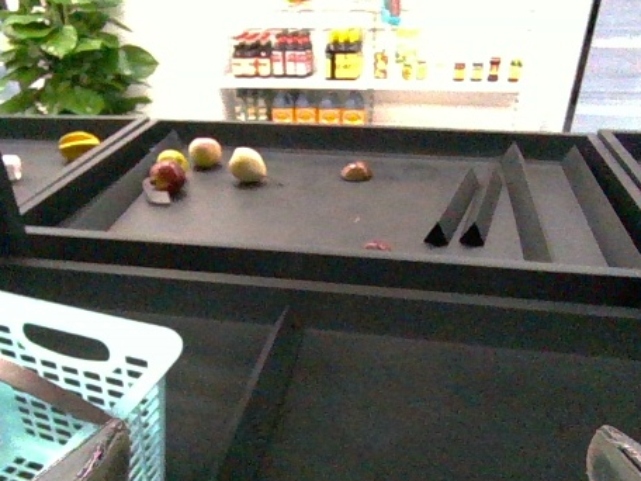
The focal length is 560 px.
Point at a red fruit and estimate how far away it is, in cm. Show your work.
Position in the image: (166, 173)
Edge pixels: (154, 164), (179, 189)
Span in pixels = √((179 - 154)² + (189 - 164)²) = 35 px
True span ≈ 7.8 cm
Distance = focal length · true span / span in pixels = 560 · 7.8 / 35 = 124.8 cm
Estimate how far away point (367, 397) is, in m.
0.71
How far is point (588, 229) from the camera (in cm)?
110.4
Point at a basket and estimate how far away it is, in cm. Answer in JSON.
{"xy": [122, 359], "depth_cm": 49.6}
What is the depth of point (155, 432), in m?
0.48
